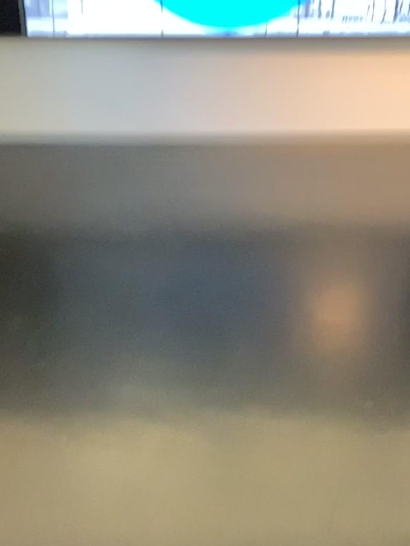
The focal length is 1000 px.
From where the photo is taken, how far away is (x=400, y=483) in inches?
170

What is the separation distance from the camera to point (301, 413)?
4.86 meters

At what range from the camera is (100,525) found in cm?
407

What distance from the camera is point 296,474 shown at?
14.4 ft

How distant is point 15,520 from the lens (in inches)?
161
